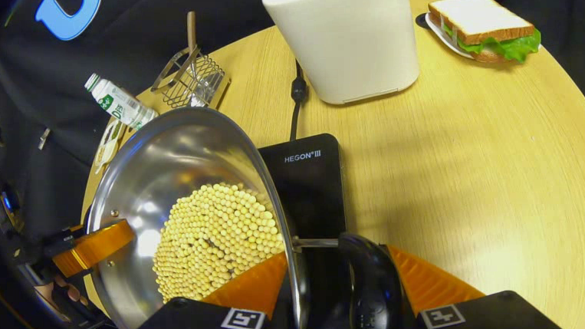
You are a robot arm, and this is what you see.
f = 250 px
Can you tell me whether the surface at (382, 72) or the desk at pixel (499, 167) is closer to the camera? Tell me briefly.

The nearer one is the desk at pixel (499, 167).

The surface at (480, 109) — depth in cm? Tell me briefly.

That's 20.3 cm.

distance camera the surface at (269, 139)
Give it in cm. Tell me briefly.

It's roughly 31.6 cm from the lens.

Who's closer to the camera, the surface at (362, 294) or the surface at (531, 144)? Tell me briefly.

The surface at (362, 294), it seems.

